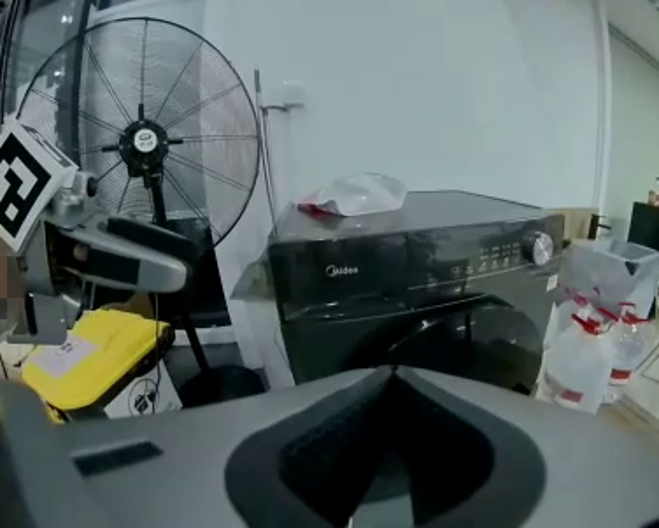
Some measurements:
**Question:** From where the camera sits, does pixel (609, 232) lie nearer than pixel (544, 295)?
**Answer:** No.

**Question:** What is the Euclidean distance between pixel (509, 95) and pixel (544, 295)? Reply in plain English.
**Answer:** Roughly 1.177 metres in a straight line.

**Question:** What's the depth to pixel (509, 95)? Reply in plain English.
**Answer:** I'd estimate 1.001 metres.

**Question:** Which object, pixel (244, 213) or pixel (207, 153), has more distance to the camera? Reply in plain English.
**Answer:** That's pixel (244, 213).

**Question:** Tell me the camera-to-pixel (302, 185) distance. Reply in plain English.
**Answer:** The camera is 1.098 metres from pixel (302, 185).

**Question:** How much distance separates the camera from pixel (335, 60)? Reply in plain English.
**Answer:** The depth is 0.926 metres.

